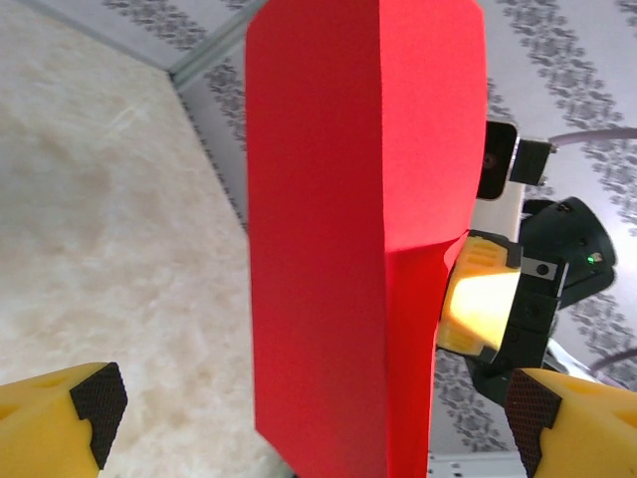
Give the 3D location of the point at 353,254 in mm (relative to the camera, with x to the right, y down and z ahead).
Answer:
(12, 3, 114)

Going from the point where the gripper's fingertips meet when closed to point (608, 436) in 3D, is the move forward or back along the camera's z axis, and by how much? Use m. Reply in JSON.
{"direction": "back", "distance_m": 0.030}

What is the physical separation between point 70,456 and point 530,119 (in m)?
0.75

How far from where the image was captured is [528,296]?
205 mm

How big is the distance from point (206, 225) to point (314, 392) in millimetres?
543

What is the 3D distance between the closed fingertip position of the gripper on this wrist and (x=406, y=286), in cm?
3.9

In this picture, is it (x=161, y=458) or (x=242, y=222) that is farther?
(x=242, y=222)

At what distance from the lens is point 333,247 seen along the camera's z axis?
0.388 ft

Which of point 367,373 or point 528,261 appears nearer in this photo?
point 367,373

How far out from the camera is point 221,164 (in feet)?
2.77

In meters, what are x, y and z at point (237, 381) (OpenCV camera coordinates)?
(-0.100, 0.187, 0.524)

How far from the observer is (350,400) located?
0.12m

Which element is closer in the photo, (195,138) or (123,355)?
(123,355)

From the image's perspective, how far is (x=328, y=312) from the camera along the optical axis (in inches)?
4.81

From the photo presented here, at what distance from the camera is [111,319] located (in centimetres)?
39.8

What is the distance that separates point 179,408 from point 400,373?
378 millimetres

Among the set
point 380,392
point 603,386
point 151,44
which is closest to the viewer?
point 603,386

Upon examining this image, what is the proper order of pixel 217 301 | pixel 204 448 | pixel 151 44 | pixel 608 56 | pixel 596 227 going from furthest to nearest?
pixel 151 44 > pixel 608 56 > pixel 217 301 > pixel 204 448 > pixel 596 227

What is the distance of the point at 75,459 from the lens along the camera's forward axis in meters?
0.08

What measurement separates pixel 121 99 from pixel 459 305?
2.023ft

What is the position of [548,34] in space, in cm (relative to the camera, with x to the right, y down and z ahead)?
(38.9, -34.1, 63.4)

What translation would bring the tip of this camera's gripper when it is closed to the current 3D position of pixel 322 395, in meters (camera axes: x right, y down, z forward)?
(0.003, 0.016, 0.035)

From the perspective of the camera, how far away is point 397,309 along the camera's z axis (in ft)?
0.36

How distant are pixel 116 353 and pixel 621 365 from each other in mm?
747

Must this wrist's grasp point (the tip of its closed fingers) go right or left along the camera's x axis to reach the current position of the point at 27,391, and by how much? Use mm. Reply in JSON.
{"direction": "left", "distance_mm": 56}

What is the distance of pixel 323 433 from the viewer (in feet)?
0.43

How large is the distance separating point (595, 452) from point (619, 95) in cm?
75.0
